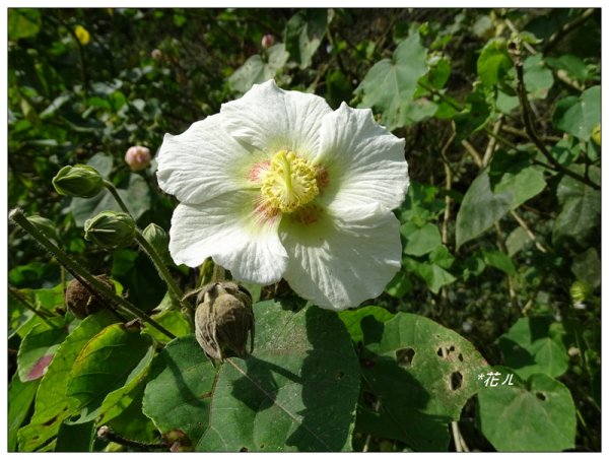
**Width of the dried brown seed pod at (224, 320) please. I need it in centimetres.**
Approximately 2.3 centimetres.

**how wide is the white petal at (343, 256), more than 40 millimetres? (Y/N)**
Y.

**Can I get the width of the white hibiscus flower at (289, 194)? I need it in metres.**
I'd estimate 0.113 metres.

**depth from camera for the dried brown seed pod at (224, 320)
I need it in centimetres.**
It's 32.3 centimetres away.

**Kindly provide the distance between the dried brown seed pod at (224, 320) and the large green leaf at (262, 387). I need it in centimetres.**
~3.9 centimetres

